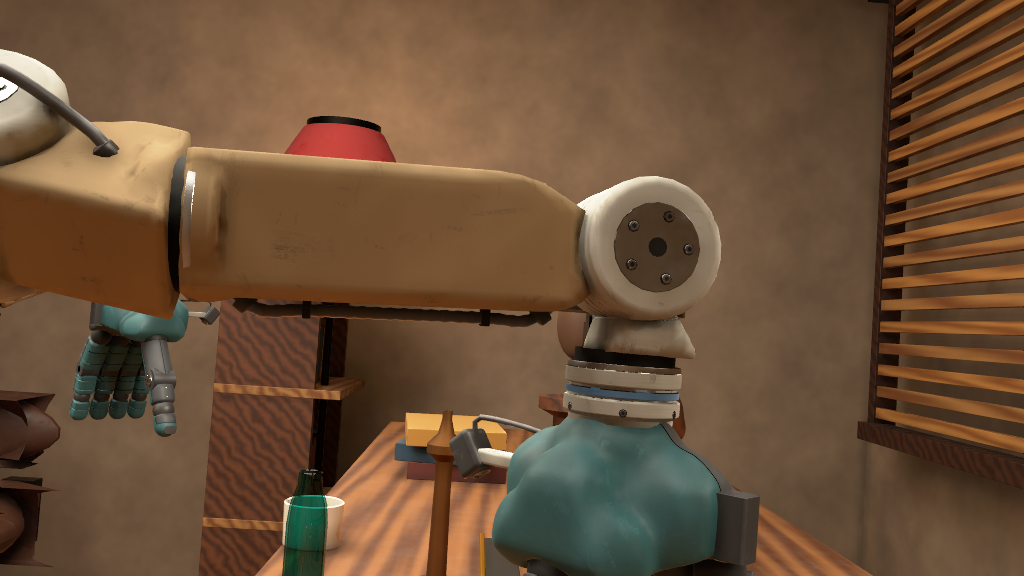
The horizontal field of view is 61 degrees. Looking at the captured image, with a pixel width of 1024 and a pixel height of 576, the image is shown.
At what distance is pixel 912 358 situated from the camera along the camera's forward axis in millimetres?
3125

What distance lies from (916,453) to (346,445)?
200.8cm

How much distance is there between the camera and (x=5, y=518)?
242.2 centimetres

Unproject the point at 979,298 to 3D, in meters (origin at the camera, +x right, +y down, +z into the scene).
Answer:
(1.294, 0.029, 2.398)

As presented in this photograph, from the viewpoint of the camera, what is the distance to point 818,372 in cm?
344.2

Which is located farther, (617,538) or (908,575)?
(908,575)

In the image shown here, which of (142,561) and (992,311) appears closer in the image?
(992,311)

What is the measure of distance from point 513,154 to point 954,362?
1.74 meters

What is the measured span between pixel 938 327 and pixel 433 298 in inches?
100.91

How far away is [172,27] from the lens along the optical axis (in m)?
3.40

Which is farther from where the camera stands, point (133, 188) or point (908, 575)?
point (908, 575)

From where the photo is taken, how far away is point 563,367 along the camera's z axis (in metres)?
3.40

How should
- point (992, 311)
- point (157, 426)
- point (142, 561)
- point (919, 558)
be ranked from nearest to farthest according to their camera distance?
point (157, 426)
point (992, 311)
point (919, 558)
point (142, 561)

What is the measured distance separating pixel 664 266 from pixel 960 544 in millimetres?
2810

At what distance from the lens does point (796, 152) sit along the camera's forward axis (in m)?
3.47

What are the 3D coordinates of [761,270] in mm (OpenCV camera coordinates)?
(993, -70, 3449)

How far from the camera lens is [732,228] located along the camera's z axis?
3451 mm

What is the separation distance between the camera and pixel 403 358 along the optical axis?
3.38 m

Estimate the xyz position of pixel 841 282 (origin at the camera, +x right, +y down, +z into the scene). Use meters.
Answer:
(1.316, -0.022, 3.460)

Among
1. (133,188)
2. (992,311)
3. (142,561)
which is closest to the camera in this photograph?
(133,188)

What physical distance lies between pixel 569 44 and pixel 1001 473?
2.17 meters

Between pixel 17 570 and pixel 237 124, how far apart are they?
74.63 inches

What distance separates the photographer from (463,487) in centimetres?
169.2
